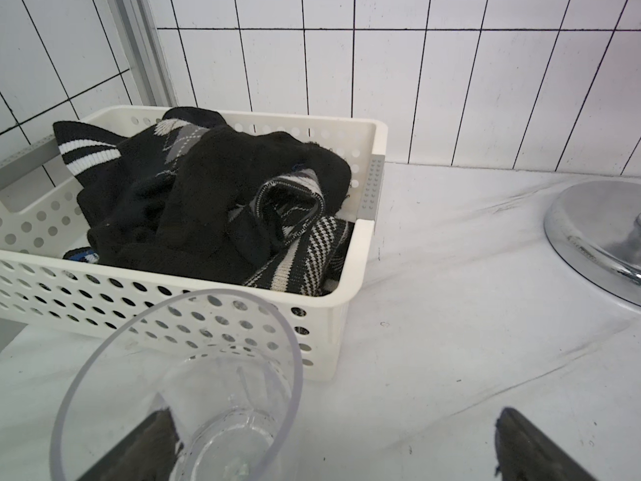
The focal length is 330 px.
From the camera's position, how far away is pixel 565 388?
0.20 meters

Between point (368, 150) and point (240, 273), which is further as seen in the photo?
point (368, 150)

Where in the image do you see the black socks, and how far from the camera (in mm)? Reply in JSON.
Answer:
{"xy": [202, 195], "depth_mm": 231}

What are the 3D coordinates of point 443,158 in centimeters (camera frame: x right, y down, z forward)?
(16.4, -10.3, 44.1)

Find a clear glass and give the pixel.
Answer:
(181, 400)

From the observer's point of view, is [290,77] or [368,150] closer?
[368,150]

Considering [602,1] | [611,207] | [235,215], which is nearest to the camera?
[235,215]

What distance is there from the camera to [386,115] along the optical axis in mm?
424

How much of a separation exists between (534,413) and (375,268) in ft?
0.44

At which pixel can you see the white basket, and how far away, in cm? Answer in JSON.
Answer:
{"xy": [88, 297], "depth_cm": 20.4}

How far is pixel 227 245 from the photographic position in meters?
0.23

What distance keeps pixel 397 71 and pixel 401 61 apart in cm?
1.1

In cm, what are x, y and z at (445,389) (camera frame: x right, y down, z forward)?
(7.5, 8.4, 20.1)

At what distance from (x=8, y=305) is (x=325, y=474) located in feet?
0.80

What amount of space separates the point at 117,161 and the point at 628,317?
410 mm

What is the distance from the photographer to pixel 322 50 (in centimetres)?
38.9

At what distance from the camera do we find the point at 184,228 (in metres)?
0.21

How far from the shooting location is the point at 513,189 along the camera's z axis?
13.91 inches

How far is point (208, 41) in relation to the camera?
40.3 cm

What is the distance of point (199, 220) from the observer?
221mm
